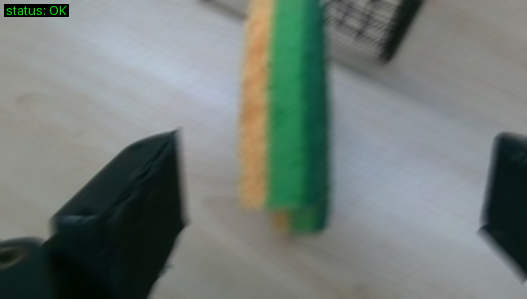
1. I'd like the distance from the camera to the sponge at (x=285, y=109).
0.13 m
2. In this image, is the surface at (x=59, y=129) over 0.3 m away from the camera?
no
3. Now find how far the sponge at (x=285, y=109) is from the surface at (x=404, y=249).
0.12 m
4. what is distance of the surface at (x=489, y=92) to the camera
0.22 m
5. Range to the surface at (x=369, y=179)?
0.22 m
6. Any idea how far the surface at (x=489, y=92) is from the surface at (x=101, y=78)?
0.22 m
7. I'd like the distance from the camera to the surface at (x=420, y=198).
0.21 m
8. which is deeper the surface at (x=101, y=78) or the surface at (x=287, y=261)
the surface at (x=101, y=78)
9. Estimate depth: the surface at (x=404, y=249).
0.21 m
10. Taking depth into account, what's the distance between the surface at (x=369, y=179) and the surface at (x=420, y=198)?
0.03 m
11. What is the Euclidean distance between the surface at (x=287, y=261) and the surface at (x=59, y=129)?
0.15 m
